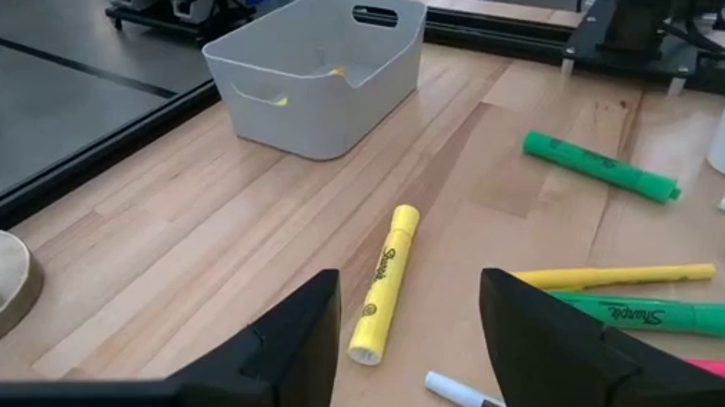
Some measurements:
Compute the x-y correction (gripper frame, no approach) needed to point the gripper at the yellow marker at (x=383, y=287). 0.4 cm to the left, 7.9 cm down
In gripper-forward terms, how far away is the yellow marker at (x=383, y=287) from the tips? ~14.5 cm
